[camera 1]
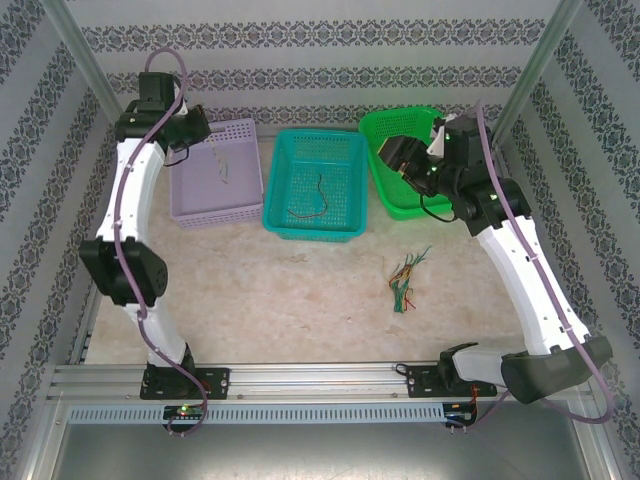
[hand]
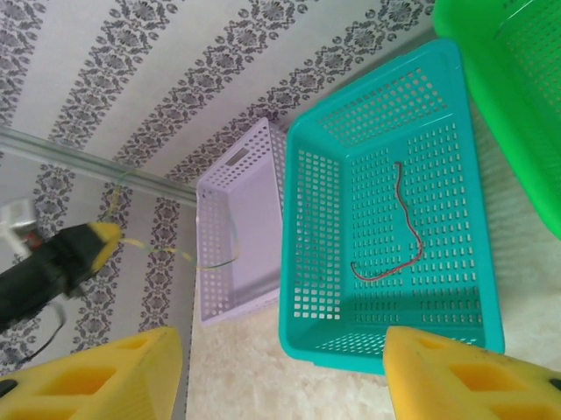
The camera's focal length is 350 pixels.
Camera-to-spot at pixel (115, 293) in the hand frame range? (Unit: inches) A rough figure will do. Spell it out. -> thirty-one inches
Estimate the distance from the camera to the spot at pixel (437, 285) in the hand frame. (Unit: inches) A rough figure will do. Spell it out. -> sixteen inches
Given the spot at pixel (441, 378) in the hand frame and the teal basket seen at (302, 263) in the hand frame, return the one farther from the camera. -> the teal basket seen at (302, 263) in the hand frame
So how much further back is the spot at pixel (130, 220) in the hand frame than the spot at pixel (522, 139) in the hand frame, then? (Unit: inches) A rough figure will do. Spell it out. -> twenty-two inches
